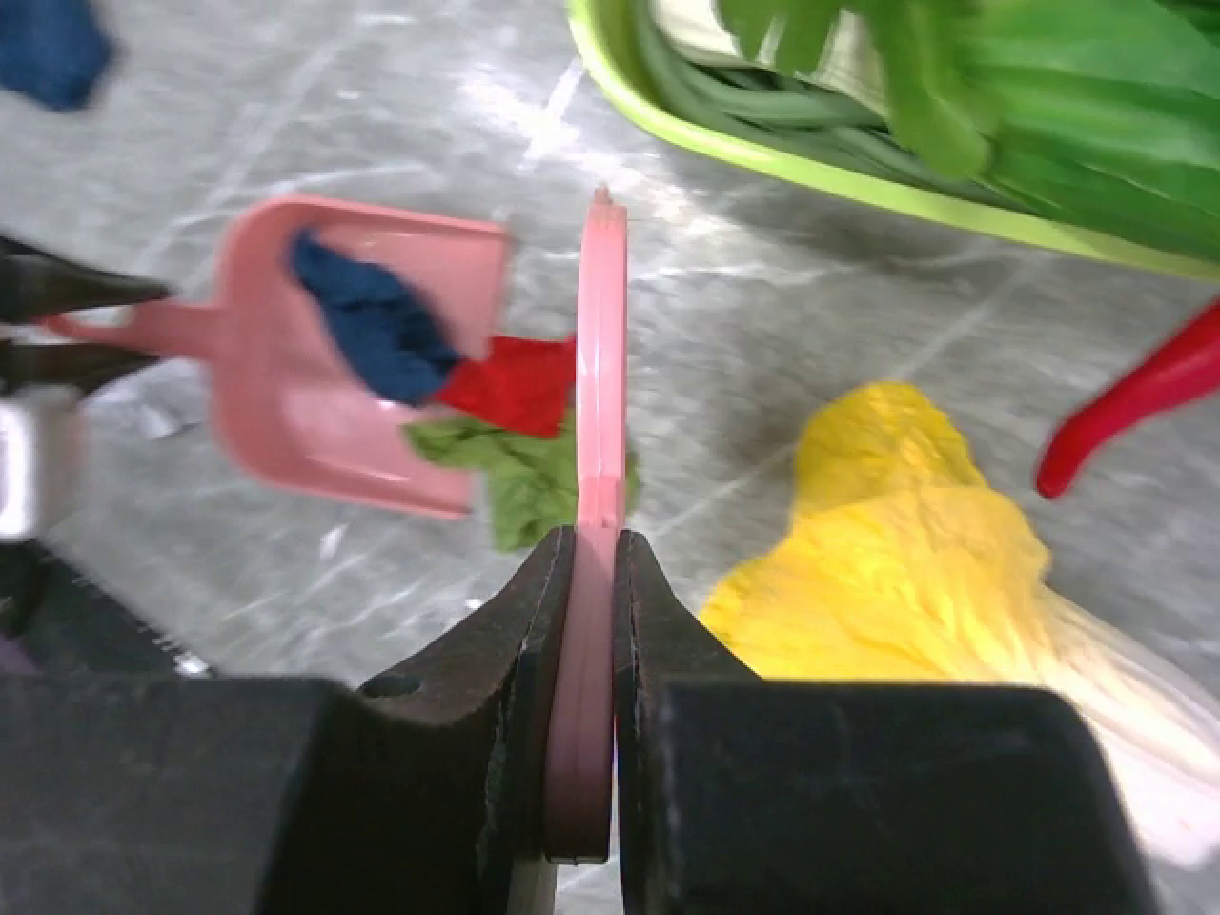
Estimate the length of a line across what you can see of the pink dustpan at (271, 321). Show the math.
Real span: about 13.2 cm
Opposite edges: (249, 472), (290, 197)
Span in pixels = sqrt((290 - 249)^2 + (472 - 197)^2) = 278 px
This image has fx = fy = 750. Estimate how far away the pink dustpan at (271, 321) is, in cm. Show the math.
Depth = focal length * real span / span in pixels = 750 * 13.2 / 278 = 35.6 cm
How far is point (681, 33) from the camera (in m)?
0.274
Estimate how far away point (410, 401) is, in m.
0.363
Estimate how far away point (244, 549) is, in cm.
42.0
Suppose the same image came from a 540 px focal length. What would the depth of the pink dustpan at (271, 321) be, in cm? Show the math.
Depth = focal length * real span / span in pixels = 540 * 13.2 / 278 = 25.6 cm
